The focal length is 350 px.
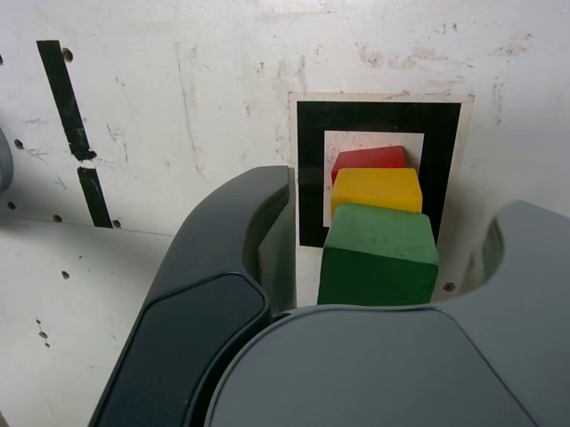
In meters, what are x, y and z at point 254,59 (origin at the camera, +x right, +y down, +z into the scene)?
(-0.017, -0.096, 0.214)

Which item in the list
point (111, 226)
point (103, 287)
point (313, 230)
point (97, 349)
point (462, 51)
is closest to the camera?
point (462, 51)

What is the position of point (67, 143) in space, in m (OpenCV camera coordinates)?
(-0.175, -0.057, 0.281)

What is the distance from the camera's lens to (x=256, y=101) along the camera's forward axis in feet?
0.741

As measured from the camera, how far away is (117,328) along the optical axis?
0.372m

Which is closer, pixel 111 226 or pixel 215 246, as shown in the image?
pixel 215 246

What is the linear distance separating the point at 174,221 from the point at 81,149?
9.4 cm

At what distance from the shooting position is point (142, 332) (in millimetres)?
67

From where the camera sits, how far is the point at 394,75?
0.650 feet

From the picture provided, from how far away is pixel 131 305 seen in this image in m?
0.349

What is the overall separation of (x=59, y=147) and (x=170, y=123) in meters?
0.110

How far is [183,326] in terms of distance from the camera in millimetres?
67

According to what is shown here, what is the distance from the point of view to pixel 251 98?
22.6 cm

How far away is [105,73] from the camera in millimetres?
244

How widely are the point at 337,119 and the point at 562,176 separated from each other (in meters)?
0.133

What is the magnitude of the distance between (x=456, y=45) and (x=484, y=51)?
0.047ft

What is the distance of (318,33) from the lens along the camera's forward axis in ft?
0.651

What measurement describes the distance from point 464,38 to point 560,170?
94mm

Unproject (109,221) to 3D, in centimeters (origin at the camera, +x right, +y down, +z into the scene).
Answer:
(-15.4, 0.7, 30.7)

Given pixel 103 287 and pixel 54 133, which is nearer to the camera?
pixel 54 133

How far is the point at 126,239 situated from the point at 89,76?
0.138 m

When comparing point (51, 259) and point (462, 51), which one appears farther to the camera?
point (51, 259)

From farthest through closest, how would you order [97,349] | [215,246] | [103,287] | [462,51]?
[97,349] > [103,287] > [462,51] > [215,246]
